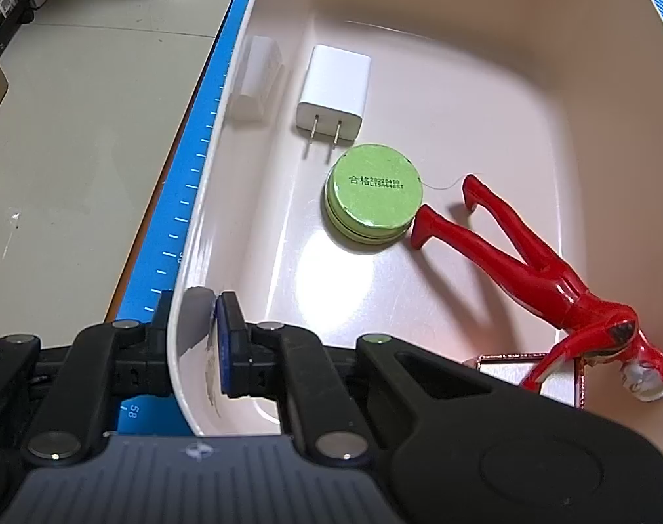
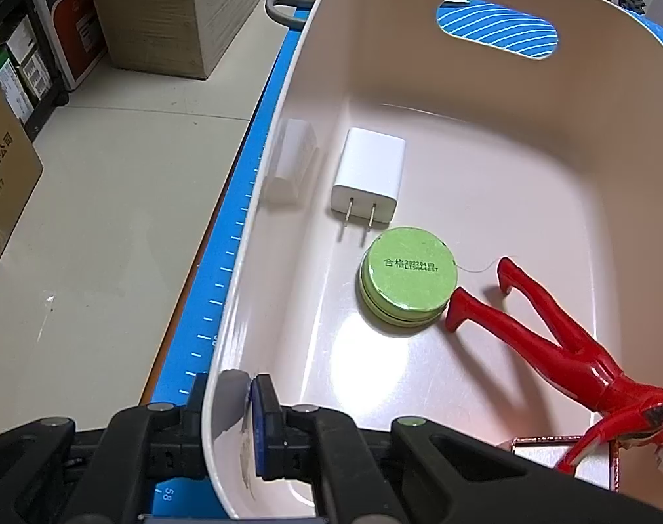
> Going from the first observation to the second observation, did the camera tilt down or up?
Up.
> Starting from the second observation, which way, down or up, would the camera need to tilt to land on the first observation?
Down.
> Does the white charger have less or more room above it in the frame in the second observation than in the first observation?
More.
